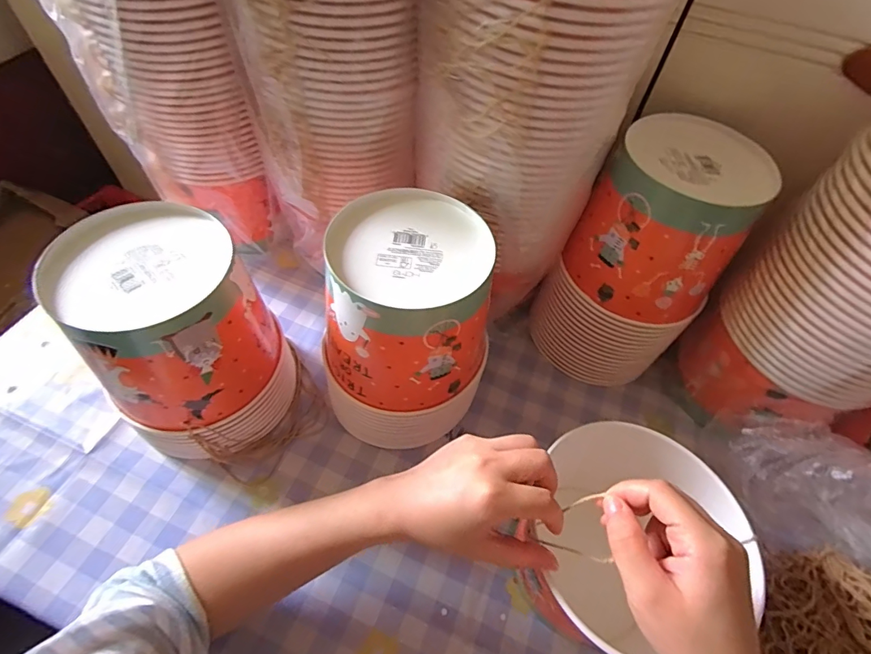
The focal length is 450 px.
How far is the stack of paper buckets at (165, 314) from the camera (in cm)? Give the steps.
Endpoints: (92, 214), (262, 440)
Physical size ≈ 25.8 cm
Apparent size = sqrt((262 - 92)^2 + (440 - 214)^2) = 283 px
Depth = focal length * physical size / apparent size = 450 * 25.8 / 283 = 41.0 cm
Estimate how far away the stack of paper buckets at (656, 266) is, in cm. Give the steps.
Endpoints: (724, 125), (563, 372)
Physical size ≈ 31.0 cm
Apparent size = sqrt((724 - 563)^2 + (372 - 125)^2) = 295 px
Depth = focal length * physical size / apparent size = 450 * 31.0 / 295 = 47.3 cm
